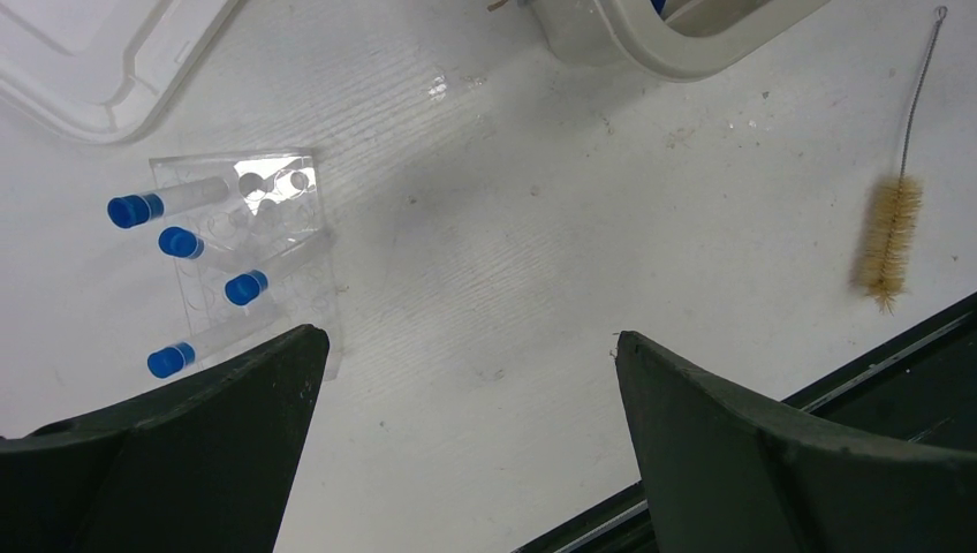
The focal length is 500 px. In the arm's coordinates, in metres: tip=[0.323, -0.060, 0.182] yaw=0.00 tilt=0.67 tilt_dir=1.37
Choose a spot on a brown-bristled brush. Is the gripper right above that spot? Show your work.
Brown-bristled brush: at (896, 202)
Where the gripper would land: (436, 247)
Offset right in the image ≈ 0.333 m
Offset up in the image ≈ 0.029 m
Image right, in the arm's axes = (cos(yaw), sin(yaw)) = (cos(0.00), sin(0.00)) = (1.000, 0.000)
Image up, in the arm's axes = (-sin(yaw), cos(yaw)) = (0.000, 1.000)
Move = offset right × image right + offset up × image up = 0.333 × (1.000, 0.000) + 0.029 × (0.000, 1.000) = (0.333, 0.029) m
Target = tip + move = (0.323, -0.060) + (0.333, 0.029) = (0.656, -0.031) m
Length of the move = √(0.333² + 0.029²) = 0.334 m
Lined up (within 0.02 m)? 0.334 ≥ 0.02, so no
